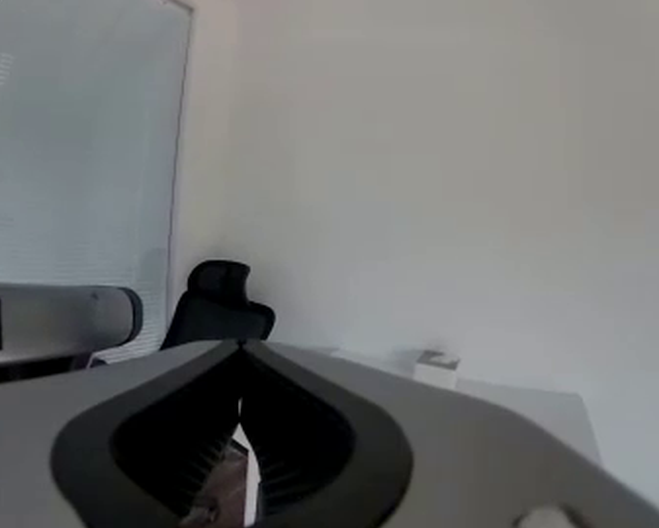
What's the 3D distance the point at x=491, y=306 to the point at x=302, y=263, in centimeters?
73 centimeters
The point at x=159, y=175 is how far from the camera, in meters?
1.14 meters
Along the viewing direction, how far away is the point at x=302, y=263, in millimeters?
1296 millimeters
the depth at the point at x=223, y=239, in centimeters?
152 centimeters
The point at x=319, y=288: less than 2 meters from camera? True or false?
true
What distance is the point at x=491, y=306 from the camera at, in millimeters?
950 millimeters
